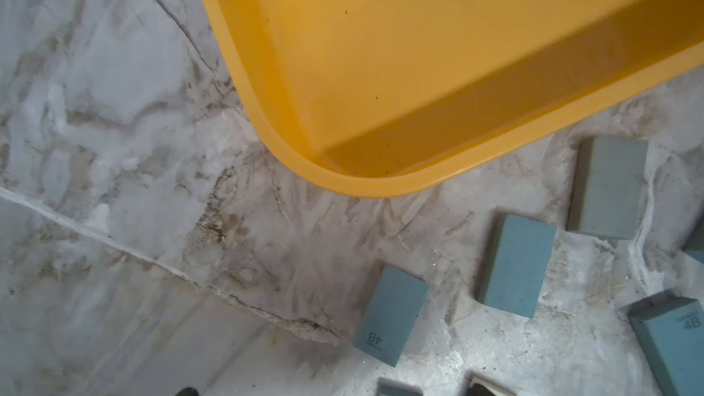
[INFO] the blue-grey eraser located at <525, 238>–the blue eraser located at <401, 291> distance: 6.4 cm.
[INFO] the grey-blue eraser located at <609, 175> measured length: 4.5 cm.
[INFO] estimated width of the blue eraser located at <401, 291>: 2.5 cm.
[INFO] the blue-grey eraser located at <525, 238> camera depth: 13.8 cm.
